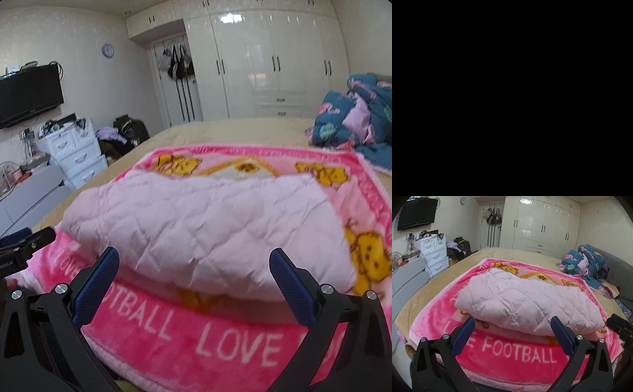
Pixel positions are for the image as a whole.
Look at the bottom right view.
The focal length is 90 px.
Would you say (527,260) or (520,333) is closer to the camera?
(520,333)

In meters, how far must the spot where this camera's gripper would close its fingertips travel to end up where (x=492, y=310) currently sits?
0.108

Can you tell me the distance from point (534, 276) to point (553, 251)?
93.82 inches

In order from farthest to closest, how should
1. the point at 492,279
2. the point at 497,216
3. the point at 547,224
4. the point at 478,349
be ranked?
the point at 497,216 > the point at 547,224 > the point at 492,279 > the point at 478,349

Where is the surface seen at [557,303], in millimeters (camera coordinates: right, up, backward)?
(148, -37, -280)

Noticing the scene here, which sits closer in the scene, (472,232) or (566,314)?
(566,314)

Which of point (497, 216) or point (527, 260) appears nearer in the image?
point (527, 260)

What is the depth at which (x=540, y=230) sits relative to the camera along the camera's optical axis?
2.155 metres

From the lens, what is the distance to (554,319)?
3.89 inches

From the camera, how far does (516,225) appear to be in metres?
2.131

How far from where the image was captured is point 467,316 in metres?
0.301

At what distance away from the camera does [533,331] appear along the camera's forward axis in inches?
9.53

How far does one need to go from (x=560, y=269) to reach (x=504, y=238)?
2.001 metres

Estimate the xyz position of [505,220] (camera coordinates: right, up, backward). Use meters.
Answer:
(-0.201, 2.026, -2.051)

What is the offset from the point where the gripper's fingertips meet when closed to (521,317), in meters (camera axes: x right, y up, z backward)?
(0.023, -0.032, -0.101)

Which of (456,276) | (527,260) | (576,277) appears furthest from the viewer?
(527,260)

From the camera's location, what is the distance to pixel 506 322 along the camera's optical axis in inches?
9.16

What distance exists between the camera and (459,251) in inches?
57.02

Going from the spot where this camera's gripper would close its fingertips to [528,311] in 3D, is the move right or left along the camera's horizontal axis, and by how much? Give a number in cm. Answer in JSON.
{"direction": "right", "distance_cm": 4.4}

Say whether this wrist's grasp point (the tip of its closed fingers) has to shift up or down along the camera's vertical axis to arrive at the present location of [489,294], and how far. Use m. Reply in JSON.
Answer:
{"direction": "up", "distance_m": 0.029}

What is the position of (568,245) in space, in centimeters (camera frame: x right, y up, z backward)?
(178.4, 145.9, -227.7)

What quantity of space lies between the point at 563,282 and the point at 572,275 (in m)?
0.408

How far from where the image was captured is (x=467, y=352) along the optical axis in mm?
193

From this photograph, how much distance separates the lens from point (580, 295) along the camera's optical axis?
14.64 inches

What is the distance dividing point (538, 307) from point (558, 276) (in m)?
0.678

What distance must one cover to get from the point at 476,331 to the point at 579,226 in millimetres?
3515

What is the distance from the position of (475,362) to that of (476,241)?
369.1cm
